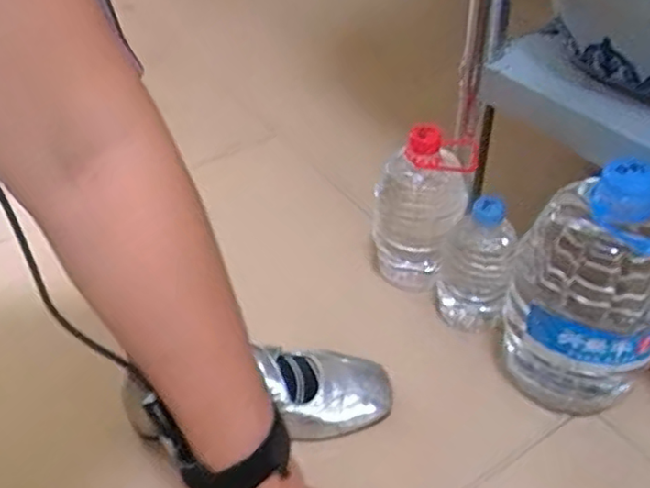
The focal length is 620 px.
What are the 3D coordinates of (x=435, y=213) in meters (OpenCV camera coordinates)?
(0.121, -0.034, 0.682)

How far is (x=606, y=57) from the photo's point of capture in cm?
56.8

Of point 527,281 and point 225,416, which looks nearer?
point 225,416

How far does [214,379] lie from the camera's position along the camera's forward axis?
1.097 feet

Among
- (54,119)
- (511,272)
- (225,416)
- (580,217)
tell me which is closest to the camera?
(54,119)

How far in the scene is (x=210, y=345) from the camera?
328 millimetres

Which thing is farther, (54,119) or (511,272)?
(511,272)

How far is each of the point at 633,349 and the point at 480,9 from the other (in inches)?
12.67

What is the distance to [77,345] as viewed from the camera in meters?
0.667

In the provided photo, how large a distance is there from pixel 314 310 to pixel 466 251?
22.5cm

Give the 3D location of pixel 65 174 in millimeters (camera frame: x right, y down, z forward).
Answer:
(-112, -30, 266)

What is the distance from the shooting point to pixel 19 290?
71.9cm

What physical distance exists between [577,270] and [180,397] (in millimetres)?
434

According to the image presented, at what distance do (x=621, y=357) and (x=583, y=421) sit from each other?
0.101 m

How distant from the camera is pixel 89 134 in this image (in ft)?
0.848

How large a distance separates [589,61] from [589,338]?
0.263m

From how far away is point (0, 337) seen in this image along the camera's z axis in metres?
0.688

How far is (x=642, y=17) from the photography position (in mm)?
621

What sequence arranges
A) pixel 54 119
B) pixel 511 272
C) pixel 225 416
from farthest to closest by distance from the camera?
pixel 511 272 → pixel 225 416 → pixel 54 119

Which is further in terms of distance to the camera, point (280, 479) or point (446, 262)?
point (446, 262)

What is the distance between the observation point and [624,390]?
630 millimetres

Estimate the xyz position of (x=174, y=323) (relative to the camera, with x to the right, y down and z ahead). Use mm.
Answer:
(-77, 40, 315)
